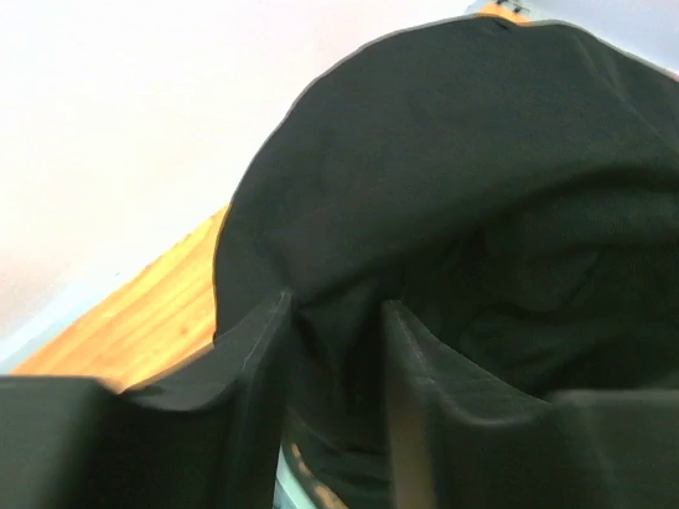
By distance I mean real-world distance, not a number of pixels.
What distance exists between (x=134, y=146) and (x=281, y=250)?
1.276 feet

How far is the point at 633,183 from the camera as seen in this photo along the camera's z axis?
0.131 meters

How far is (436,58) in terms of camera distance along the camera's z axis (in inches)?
5.77

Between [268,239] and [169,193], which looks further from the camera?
[169,193]

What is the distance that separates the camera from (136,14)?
1.278 feet

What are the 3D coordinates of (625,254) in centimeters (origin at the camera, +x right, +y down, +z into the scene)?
(8.6, 0.0, 14.5)

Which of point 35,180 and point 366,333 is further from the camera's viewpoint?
point 35,180

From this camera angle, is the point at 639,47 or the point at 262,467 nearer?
the point at 262,467

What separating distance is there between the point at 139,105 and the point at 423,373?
0.436 meters

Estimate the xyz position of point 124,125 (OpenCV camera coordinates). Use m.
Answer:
(-0.199, -0.119, 0.443)

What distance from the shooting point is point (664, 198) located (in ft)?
0.436

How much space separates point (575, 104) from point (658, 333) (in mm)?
83

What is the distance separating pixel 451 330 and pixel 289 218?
0.065m

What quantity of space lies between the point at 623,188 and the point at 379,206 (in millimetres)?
68

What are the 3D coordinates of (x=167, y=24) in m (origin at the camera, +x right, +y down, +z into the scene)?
(-0.148, -0.199, 0.410)

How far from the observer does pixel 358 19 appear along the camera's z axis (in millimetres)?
539

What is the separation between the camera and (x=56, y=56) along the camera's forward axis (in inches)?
14.64

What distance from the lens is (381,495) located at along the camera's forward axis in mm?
205

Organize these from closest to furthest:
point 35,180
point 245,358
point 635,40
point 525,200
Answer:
1. point 245,358
2. point 525,200
3. point 35,180
4. point 635,40

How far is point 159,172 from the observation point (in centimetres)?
49.9

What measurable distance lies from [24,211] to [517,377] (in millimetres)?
444

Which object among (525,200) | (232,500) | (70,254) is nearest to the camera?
(232,500)

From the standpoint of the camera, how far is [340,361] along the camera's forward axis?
0.419 ft
